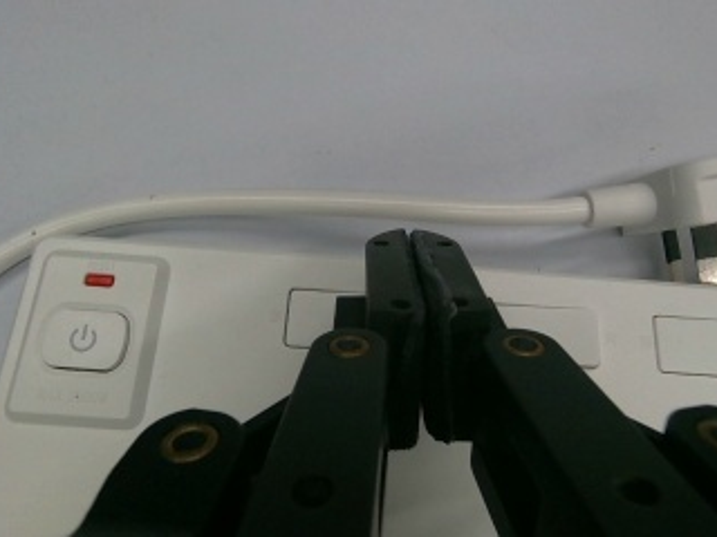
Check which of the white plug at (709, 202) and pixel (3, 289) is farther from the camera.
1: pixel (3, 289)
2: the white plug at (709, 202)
1

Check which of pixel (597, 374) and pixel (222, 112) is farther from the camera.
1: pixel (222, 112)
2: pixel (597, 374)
1

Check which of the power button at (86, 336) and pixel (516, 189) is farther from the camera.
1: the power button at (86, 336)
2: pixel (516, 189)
2

